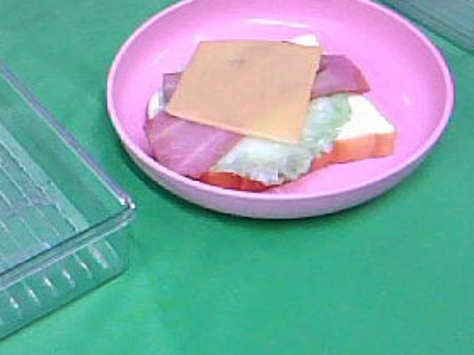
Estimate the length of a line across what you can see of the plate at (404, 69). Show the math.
Actual size ≈ 20.7 cm
Edge pixels: (108, 100), (452, 100)
Size in pixels = 452 - 108 = 344 px
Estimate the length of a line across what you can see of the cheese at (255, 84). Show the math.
Actual size ≈ 7.9 cm
Edge pixels: (187, 66), (308, 98)
Size in pixels = sqrt((308 - 187)^2 + (98 - 66)^2) = 125 px
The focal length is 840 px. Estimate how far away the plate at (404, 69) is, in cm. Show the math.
Depth = focal length * actual size / size in pixels = 840 * 20.7 / 344 = 50.5 cm
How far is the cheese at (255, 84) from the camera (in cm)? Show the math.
Depth = focal length * actual size / size in pixels = 840 * 7.9 / 125 = 53.1 cm
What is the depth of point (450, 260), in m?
0.462
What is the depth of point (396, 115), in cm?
52.9
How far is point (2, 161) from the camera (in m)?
0.528
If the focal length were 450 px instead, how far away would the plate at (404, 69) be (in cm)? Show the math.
Depth = focal length * actual size / size in pixels = 450 * 20.7 / 344 = 27.1 cm
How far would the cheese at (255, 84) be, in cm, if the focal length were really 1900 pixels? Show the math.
Depth = focal length * actual size / size in pixels = 1900 * 7.9 / 125 = 120.1 cm
